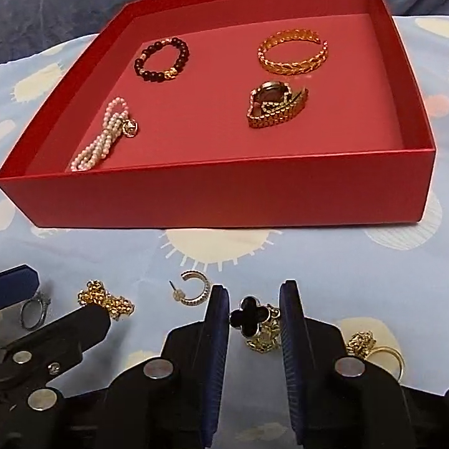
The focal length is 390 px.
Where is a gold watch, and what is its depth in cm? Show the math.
Location: (275, 104)
Edges: (249, 101), (300, 110)
Span in pixels = sqrt((300 - 249)^2 + (110 - 101)^2) = 52 px
Actual span ≈ 3.4 cm
Distance from the camera = focal length * actual span / span in pixels = 390 * 3.4 / 52 = 25.5 cm
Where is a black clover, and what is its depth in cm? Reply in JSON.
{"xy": [252, 313], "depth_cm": 12.7}
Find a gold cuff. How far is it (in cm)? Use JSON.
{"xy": [293, 53], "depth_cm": 29.8}
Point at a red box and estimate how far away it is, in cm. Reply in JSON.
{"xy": [227, 196], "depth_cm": 17.8}
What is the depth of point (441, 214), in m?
0.183
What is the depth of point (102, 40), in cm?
30.7
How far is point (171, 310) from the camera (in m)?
0.179
